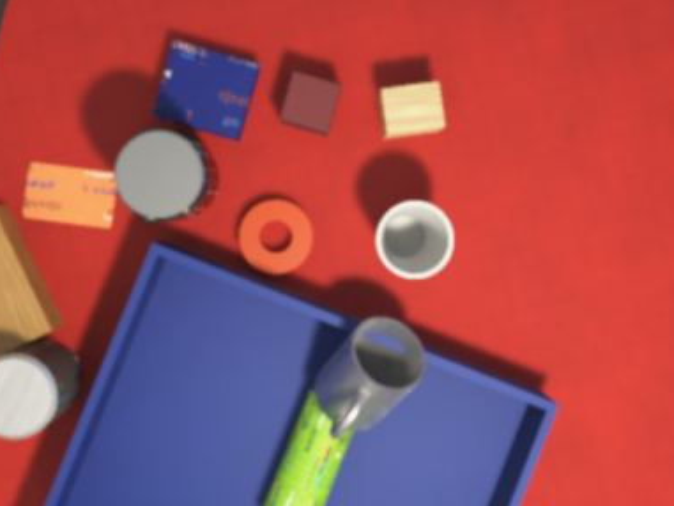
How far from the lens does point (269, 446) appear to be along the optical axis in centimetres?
101.4

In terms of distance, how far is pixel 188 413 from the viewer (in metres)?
1.011

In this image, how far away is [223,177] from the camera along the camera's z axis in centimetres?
100.6

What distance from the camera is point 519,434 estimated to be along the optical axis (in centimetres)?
100.7

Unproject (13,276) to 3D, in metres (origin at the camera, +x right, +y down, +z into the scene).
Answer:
(-0.298, 0.022, 0.954)

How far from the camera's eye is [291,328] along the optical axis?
1010 millimetres

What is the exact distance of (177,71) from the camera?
3.197ft

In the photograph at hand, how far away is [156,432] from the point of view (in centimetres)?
101.1

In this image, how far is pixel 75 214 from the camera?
100.4cm

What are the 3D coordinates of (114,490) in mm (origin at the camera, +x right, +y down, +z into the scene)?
(-216, 230, 1012)

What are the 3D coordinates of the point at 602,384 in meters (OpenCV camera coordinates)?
(0.263, 0.131, 1.022)

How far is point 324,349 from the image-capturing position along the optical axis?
1012 millimetres
